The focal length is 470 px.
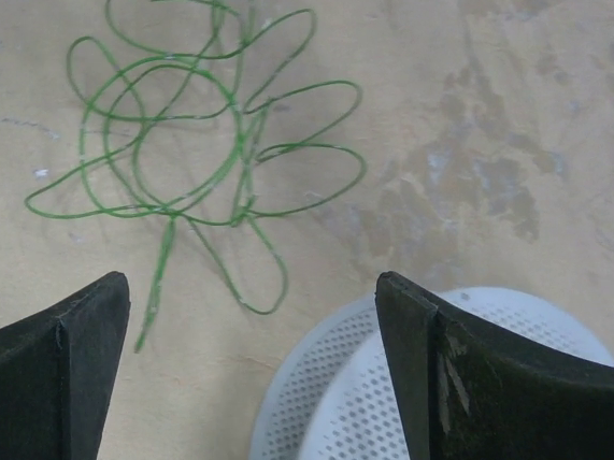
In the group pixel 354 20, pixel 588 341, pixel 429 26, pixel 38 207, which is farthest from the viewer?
pixel 429 26

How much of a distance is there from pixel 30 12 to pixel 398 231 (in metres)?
0.241

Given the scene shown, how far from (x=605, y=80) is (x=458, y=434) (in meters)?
0.383

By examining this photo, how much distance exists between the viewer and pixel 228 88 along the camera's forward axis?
26.7cm

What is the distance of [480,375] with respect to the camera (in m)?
0.085

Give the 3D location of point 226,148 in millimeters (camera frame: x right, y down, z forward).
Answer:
(-46, -46, 262)

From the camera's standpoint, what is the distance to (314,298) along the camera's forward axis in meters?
0.269

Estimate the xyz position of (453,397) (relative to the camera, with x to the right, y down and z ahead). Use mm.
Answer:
(29, 33, 96)

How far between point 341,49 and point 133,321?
206mm

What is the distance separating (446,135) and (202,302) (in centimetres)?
19.3

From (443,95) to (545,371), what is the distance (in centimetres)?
27.8

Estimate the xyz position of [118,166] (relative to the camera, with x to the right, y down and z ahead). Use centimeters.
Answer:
(-10.0, -3.4, 23.9)

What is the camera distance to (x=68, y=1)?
240mm

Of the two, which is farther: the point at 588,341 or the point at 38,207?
the point at 588,341

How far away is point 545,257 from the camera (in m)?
0.336

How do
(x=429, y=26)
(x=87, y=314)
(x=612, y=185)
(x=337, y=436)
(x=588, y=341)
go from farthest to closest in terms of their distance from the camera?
1. (x=612, y=185)
2. (x=429, y=26)
3. (x=588, y=341)
4. (x=337, y=436)
5. (x=87, y=314)

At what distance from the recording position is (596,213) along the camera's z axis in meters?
0.359

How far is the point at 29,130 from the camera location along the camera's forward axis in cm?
22.4

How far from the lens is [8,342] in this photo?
8.2cm

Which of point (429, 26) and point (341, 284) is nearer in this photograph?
point (341, 284)

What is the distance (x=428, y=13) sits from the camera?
0.328 metres

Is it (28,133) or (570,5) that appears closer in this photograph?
(28,133)

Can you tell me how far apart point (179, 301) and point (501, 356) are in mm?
187
